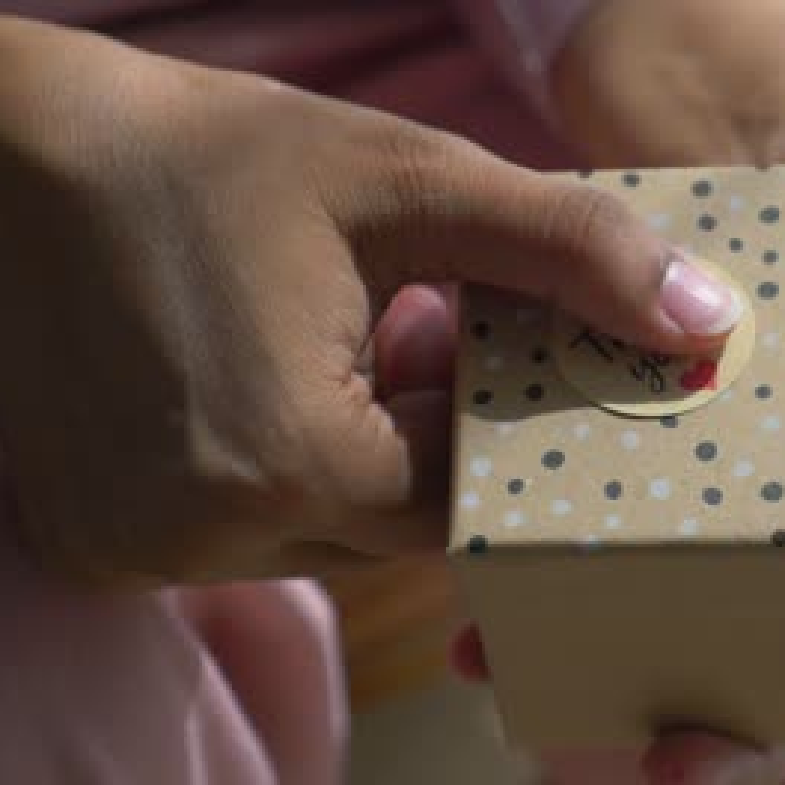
In the real scene, the polka dot gift box at pixel (706, 480) and the round sticker at pixel (649, 370) are separated by 0.03 m, point to point.
For the round sticker at pixel (649, 370), the width is 0.03 m.
The scene depth at the round sticker at pixel (649, 370) is 0.45 m.
